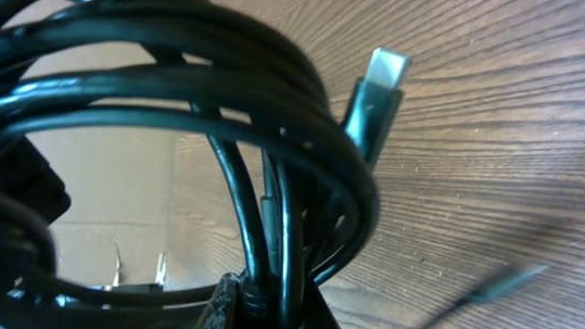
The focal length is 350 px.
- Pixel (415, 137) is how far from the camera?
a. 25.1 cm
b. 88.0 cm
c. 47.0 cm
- a
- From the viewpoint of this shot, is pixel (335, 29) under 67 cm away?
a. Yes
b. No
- a
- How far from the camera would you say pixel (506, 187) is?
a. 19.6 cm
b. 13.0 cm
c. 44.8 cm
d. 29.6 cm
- a
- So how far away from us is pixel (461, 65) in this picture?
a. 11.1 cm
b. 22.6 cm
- b
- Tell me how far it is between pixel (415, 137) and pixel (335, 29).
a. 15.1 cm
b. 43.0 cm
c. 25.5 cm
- a
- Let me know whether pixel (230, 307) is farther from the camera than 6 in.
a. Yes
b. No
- b
